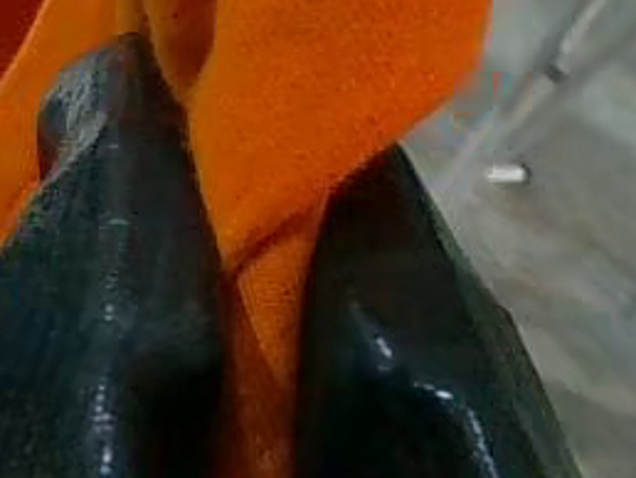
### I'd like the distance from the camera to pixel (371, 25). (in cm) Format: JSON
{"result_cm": 6.1}

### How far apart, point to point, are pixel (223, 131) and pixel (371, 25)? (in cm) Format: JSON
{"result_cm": 1.1}

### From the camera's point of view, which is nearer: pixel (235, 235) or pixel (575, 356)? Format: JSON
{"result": "pixel (235, 235)"}

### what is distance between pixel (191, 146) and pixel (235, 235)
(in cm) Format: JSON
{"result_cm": 0.7}

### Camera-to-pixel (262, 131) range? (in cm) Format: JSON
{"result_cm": 6.1}

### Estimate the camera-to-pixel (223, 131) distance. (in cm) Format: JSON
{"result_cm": 6.2}

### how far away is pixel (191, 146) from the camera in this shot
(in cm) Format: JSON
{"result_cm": 6.4}

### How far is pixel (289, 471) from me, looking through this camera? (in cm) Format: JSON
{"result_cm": 6.4}

